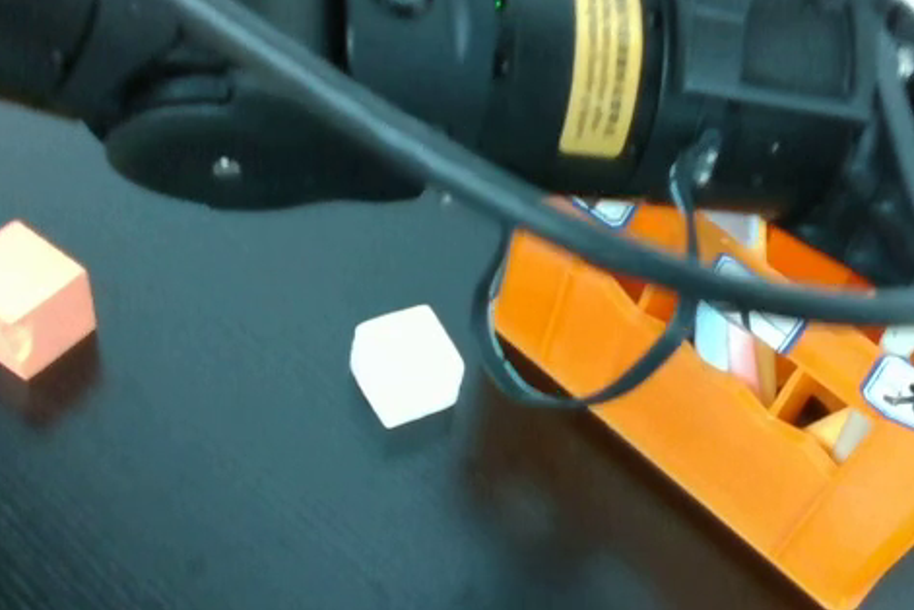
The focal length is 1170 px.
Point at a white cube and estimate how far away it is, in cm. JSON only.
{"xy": [408, 368], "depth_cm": 47.0}
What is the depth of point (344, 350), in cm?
49.6
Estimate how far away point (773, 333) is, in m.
0.399
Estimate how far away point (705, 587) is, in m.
0.470
